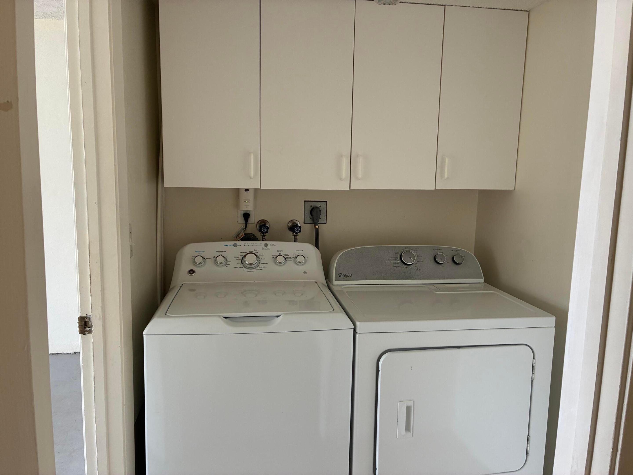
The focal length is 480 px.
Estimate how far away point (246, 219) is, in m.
2.233
